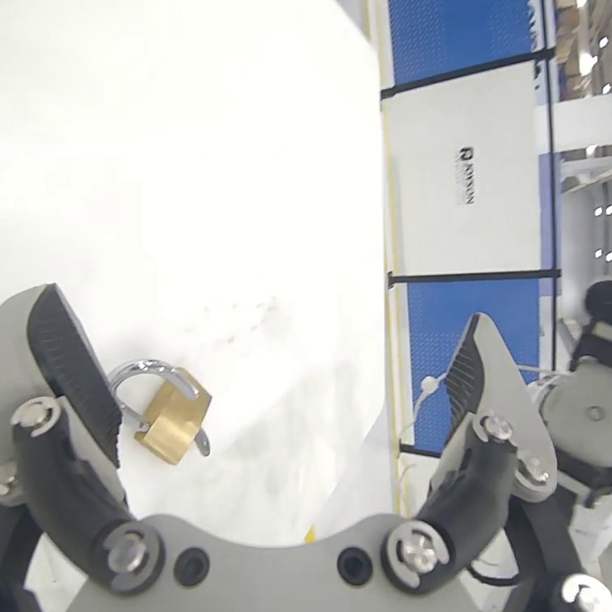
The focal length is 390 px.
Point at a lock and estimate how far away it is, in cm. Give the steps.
Pixel: (170, 422)
Edge pixels: (147, 360), (187, 449)
Apparent span = √((187 − 147)² + (449 − 360)²) = 98 px
Physical span ≈ 5.4 cm
Distance from the camera = focal length × physical span ÷ apparent span = 390 × 5.4 ÷ 98 = 21.5 cm
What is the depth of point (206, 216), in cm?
25.2
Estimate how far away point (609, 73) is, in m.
4.93
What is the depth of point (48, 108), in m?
0.16
